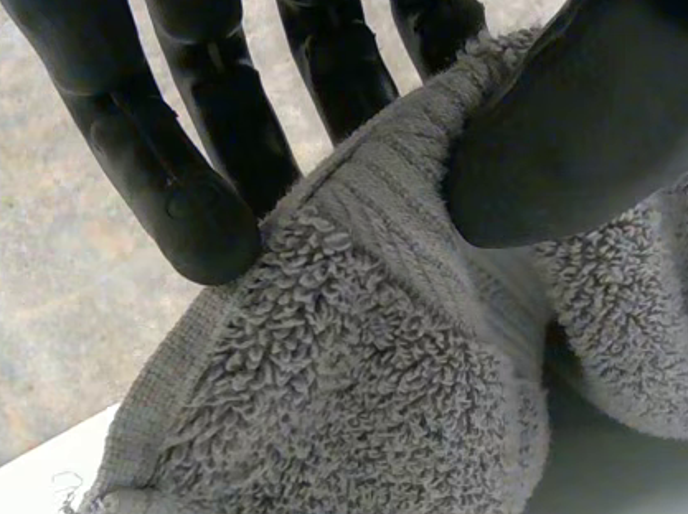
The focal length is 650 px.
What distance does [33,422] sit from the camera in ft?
2.19

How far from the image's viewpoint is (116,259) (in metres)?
0.66

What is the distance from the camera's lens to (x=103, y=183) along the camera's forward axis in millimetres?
645

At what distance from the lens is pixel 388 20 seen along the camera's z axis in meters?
0.69

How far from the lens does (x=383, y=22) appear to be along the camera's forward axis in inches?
27.14

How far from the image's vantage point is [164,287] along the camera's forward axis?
2.217ft

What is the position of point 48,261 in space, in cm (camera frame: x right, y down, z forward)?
(-28.3, 0.5, 64.7)

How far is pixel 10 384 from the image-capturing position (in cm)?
65.7

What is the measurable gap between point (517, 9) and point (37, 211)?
1.779ft

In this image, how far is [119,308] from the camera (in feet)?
2.19

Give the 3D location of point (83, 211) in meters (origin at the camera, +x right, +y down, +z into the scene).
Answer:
(-0.249, -0.043, 0.646)

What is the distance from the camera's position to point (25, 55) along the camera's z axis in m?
0.61

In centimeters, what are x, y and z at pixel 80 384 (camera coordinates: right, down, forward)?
(-26.5, 13.0, 67.2)
